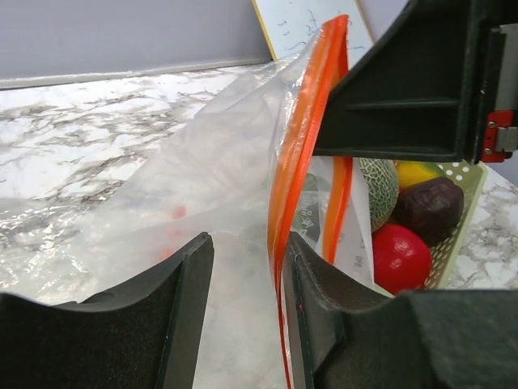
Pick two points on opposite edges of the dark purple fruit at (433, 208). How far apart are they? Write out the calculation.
True size: about 6.5 cm
Endpoints: (407, 188), (456, 225)
Size in pixels = sqrt((456 - 407)^2 + (225 - 188)^2) = 61 px
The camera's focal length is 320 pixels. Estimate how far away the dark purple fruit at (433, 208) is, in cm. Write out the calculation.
Depth = focal length * true size / size in pixels = 320 * 6.5 / 61 = 34.1 cm
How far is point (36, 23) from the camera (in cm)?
52.5
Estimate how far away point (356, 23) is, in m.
0.765
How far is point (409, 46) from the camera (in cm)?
13.2
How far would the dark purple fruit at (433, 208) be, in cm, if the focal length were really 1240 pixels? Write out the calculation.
Depth = focal length * true size / size in pixels = 1240 * 6.5 / 61 = 132.1 cm
